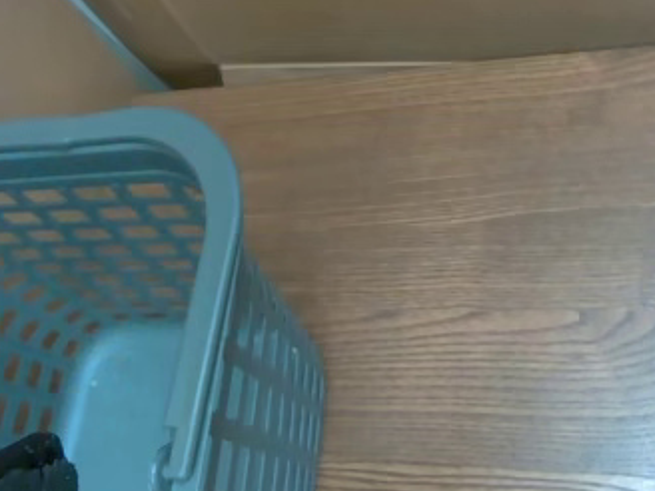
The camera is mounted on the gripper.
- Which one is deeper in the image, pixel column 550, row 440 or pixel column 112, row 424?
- Pixel column 112, row 424.
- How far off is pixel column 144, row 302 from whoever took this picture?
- Approx. 56.1 cm.
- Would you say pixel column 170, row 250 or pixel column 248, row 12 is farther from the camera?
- Pixel column 248, row 12.
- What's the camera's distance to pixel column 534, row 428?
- Approx. 47.3 cm.
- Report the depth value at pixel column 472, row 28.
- Approx. 62.4 cm.
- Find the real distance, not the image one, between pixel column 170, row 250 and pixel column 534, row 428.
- Approx. 29.3 cm.
